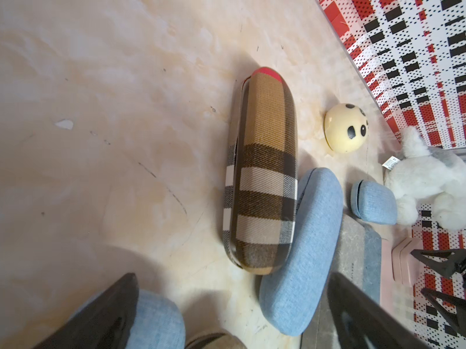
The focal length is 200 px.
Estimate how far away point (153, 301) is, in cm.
10.3
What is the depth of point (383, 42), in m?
0.41
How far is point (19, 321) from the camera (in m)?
0.09
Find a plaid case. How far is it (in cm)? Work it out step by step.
Location: (260, 182)
Opposite edges: (256, 273), (267, 67)
Apparent span = sqrt((267 - 256)^2 + (273 - 67)^2) = 206 px
Real span ≈ 15.1 cm
Depth = focal length * real span / apparent span = 200 * 15.1 / 206 = 14.7 cm
